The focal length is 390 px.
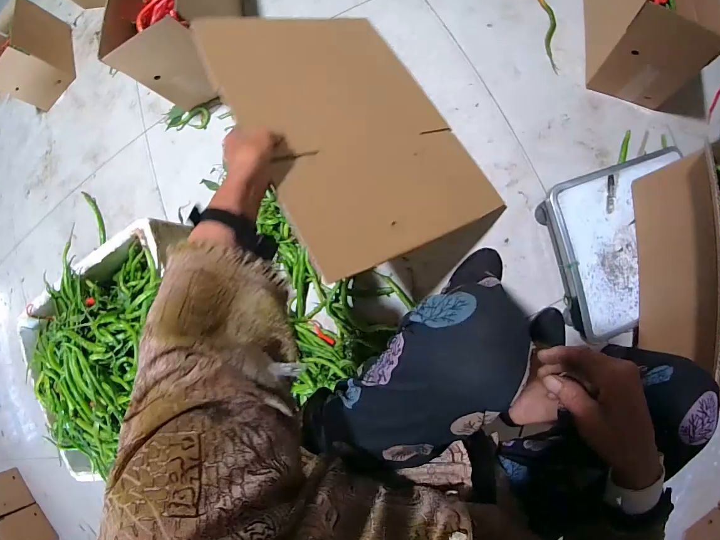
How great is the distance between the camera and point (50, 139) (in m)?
1.01

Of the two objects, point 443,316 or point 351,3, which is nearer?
point 443,316

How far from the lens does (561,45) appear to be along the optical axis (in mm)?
671

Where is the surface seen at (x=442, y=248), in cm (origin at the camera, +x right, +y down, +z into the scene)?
(15.9, -4.1, 73.8)

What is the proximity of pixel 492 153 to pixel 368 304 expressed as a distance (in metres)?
0.39

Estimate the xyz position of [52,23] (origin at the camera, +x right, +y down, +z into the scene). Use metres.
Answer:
(-1.453, -1.083, 1.079)

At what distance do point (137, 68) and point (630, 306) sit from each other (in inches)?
41.91

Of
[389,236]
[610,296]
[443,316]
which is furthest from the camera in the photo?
[610,296]

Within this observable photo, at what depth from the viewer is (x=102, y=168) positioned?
91.5cm

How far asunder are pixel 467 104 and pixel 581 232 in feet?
1.14

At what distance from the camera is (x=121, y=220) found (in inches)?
35.53

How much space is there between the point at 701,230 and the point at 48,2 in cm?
244.0

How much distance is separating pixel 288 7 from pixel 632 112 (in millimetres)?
871

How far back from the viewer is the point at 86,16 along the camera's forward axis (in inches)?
38.33

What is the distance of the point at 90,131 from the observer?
944mm

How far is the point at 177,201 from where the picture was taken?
33.67 inches

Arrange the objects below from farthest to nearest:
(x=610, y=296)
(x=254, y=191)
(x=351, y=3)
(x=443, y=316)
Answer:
(x=351, y=3) → (x=610, y=296) → (x=254, y=191) → (x=443, y=316)

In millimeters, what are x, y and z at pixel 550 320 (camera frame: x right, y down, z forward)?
(359, 104, 666)

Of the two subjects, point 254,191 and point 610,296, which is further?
point 610,296

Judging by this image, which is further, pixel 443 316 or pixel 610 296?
pixel 610 296

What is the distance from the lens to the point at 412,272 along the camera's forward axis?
746mm

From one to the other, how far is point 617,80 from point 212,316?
791 mm

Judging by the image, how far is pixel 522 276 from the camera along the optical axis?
71.1 cm
